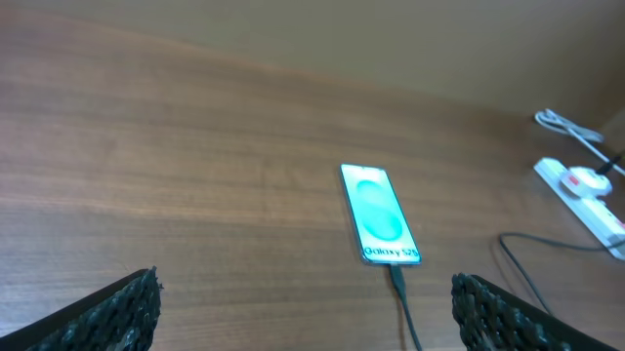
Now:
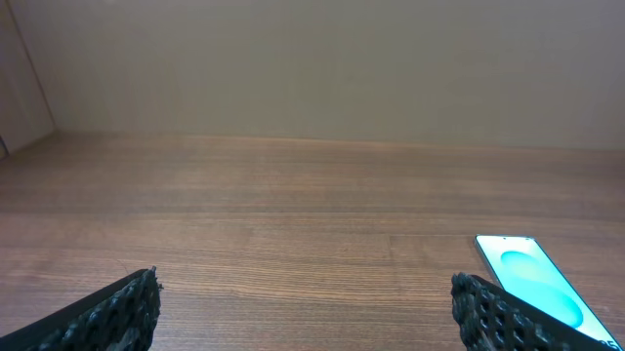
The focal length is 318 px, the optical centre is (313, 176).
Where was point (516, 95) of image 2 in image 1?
[401, 38]
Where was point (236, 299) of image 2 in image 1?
[91, 216]
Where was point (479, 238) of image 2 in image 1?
[343, 167]
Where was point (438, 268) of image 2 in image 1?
[303, 192]
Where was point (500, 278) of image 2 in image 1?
[352, 203]
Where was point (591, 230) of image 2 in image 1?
[427, 167]
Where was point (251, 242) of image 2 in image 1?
[112, 155]
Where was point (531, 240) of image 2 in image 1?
[383, 171]
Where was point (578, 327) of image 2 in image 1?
[394, 240]
